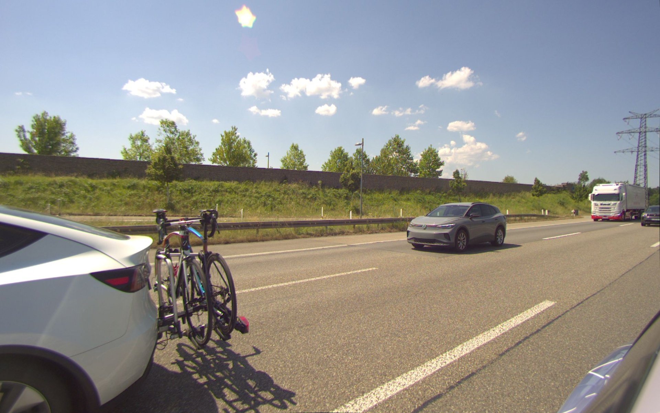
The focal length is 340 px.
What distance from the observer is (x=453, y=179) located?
166 feet

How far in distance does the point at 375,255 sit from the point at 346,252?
1007 millimetres

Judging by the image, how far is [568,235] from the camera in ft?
54.8

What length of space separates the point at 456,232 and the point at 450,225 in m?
0.30

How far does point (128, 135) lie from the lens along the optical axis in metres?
53.7

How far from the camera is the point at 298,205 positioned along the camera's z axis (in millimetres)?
36316

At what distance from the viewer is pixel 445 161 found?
6406cm

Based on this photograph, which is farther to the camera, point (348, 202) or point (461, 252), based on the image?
point (348, 202)

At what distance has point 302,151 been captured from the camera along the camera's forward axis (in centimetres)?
6666

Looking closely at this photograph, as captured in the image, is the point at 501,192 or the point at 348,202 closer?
the point at 348,202

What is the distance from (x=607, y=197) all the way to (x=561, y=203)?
3503cm

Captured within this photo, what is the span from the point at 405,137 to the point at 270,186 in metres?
29.9

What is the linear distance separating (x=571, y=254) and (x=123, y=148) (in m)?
58.0

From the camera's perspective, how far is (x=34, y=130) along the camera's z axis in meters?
29.8

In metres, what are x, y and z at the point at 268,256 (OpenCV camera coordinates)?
(-1.61, 1.48, 9.67)

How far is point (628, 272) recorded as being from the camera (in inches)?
301

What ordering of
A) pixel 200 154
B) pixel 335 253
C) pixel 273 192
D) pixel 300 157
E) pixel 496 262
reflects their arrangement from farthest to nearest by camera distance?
pixel 300 157, pixel 200 154, pixel 273 192, pixel 335 253, pixel 496 262

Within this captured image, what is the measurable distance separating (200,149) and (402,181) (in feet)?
118

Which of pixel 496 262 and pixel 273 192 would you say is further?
pixel 273 192

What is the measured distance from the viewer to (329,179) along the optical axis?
43.2m

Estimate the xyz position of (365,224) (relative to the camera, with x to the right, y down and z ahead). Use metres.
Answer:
(2.22, 1.17, 19.15)

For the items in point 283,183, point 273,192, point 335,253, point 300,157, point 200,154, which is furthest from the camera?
point 300,157

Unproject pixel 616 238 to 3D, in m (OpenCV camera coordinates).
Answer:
(13.13, 1.56, 15.40)
